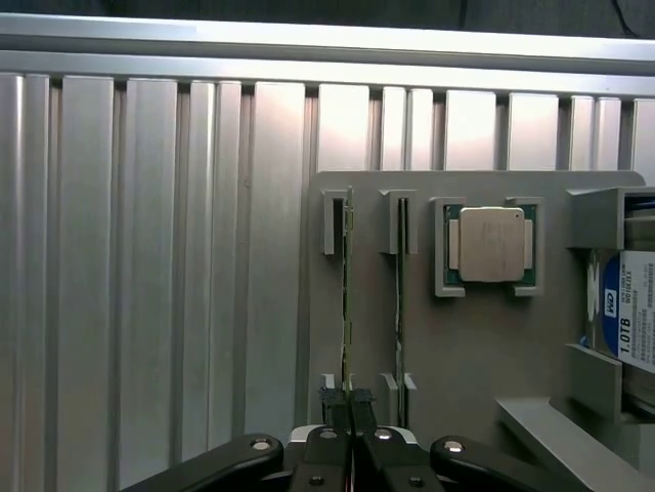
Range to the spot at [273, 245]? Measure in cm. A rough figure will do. 25 centimetres
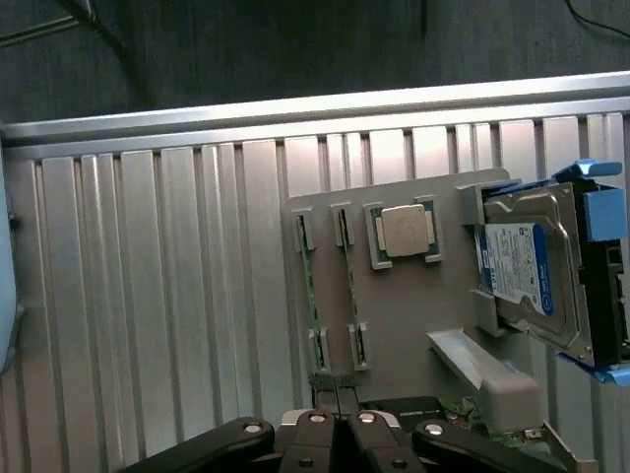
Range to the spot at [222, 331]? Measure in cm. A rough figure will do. 37 centimetres
